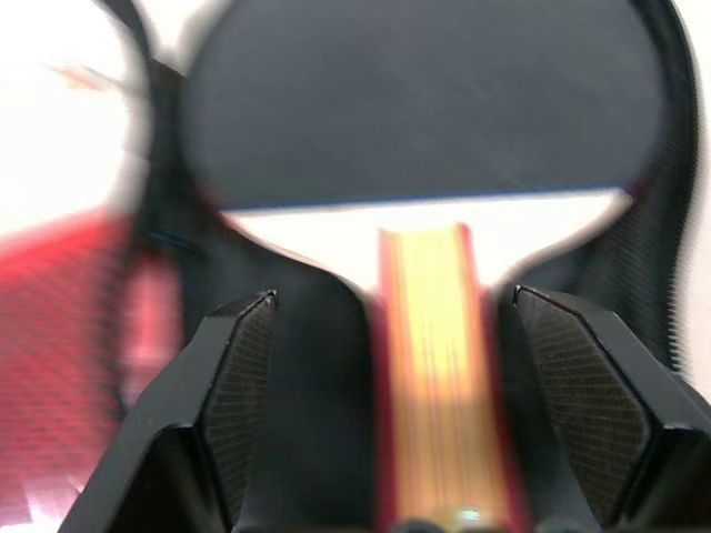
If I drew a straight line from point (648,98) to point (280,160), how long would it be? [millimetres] 121 millimetres
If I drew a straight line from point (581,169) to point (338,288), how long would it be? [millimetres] 82 millimetres
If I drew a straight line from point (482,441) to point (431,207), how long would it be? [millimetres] 66 millimetres
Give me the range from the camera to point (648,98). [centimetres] 13.9 centimetres
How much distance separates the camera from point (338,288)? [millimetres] 128 millimetres
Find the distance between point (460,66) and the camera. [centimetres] 14.9 centimetres
